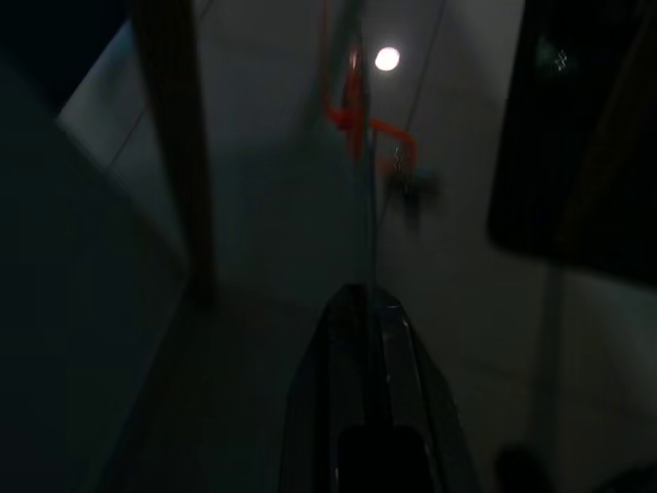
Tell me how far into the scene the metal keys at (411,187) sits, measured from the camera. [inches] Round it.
33 in
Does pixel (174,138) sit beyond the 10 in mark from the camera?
Yes
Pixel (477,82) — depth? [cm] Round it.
91 cm
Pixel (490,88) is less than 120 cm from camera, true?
Yes
